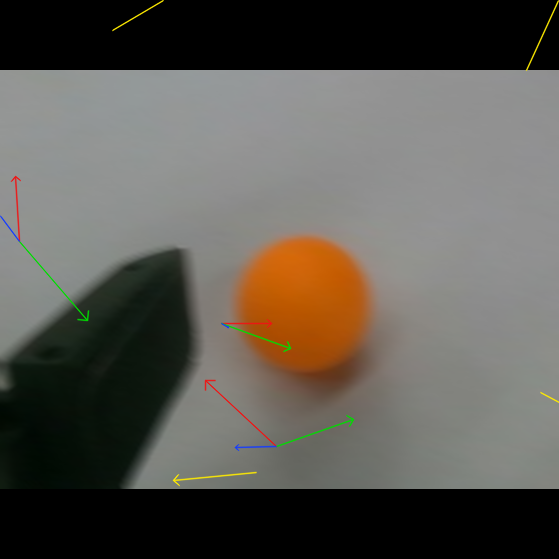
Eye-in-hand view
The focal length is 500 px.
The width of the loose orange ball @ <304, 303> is 3.8 cm.
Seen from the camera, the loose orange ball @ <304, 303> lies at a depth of 13.6 cm.
